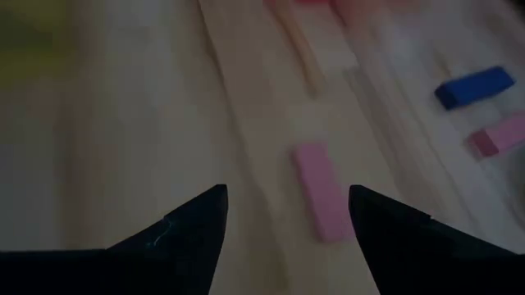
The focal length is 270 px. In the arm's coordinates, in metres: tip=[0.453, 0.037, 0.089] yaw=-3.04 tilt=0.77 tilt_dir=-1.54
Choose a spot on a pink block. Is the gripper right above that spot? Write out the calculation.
Pink block: at (316, 201)
Going straight down, the gripper lands at: (271, 225)
Gap right in the image ≈ 0.036 m
Gap up in the image ≈ 0.019 m
Image right, in the arm's axes = (cos(yaw), sin(yaw)) = (cos(-3.04), sin(-3.04)) = (-0.995, -0.101)
Image up, in the arm's axes = (-sin(yaw), cos(yaw)) = (0.101, -0.995)
Move = gap right · image right + gap up · image up = 0.036 · (-0.995, -0.101) + 0.019 · (0.101, -0.995) = (-0.034, -0.023) m
New position = tip + move = (0.453, 0.037) + (-0.034, -0.023) = (0.419, 0.014) m
Length of the move = √((-0.034)² + (-0.023)²) = 0.041 m
Lined up (within 0.02 m)? 0.041 ≥ 0.02, so no
